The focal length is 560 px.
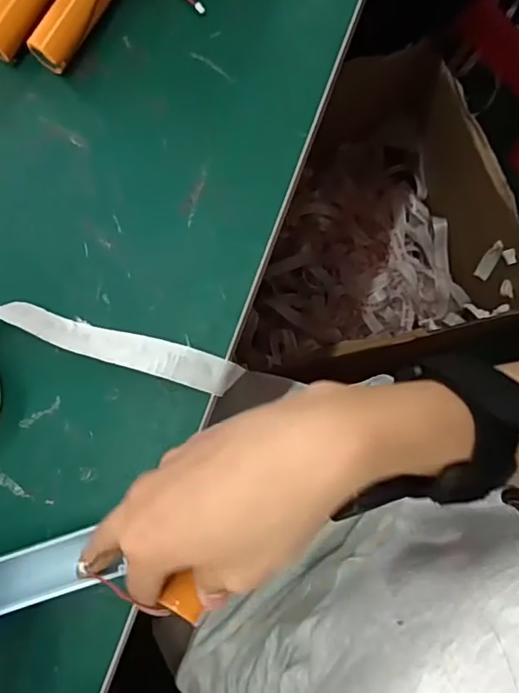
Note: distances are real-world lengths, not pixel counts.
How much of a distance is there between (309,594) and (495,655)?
0.824ft

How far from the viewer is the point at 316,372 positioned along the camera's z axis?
81.5 centimetres

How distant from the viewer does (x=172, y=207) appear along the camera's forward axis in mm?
306

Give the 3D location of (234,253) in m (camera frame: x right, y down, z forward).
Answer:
(-0.014, -0.049, 0.302)

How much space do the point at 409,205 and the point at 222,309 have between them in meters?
0.666

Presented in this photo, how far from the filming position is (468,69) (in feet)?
3.503

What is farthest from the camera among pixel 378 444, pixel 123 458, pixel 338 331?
pixel 338 331

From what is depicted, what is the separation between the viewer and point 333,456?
18.8cm

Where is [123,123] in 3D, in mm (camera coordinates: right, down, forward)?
(-76, -122, 311)

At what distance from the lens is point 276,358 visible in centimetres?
82.4

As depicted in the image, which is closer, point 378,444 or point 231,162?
point 378,444

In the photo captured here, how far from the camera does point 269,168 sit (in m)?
0.306

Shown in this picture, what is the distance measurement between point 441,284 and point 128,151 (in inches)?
25.70

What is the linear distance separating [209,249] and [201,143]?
0.059 m

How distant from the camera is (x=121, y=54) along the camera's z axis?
31.7 centimetres

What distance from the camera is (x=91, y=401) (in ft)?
0.967

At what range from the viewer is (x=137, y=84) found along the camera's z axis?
315 millimetres

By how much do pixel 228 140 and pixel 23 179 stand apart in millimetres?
117

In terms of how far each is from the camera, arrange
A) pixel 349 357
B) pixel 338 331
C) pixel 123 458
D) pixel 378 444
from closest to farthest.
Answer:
pixel 378 444, pixel 123 458, pixel 349 357, pixel 338 331

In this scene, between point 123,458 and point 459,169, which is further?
point 459,169

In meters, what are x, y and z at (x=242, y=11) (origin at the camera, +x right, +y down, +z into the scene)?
(-0.010, -0.183, 0.319)

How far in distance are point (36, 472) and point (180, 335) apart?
0.108 meters

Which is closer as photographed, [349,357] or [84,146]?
[84,146]
